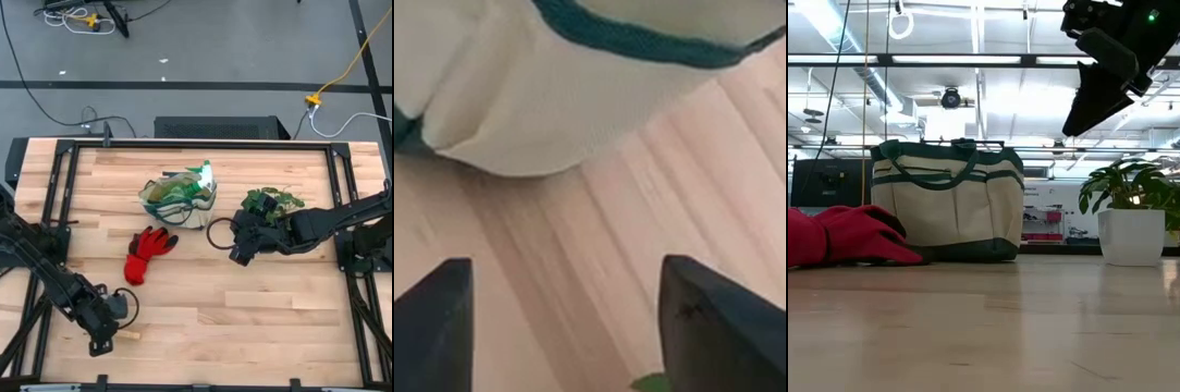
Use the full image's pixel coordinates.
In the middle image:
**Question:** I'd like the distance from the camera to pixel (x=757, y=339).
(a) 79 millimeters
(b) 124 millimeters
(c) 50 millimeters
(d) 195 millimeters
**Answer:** (a)

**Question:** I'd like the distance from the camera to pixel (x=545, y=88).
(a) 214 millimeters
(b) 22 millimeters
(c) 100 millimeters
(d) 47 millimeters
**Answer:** (a)

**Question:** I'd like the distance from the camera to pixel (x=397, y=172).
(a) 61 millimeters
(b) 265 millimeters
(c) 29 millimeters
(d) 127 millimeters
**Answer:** (b)

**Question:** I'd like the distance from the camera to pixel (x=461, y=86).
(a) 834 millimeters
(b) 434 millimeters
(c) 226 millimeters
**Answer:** (c)

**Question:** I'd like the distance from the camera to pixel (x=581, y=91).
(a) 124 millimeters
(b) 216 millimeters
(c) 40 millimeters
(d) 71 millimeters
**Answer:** (b)

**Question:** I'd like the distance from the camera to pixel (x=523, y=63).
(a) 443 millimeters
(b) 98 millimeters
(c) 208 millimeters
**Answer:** (c)

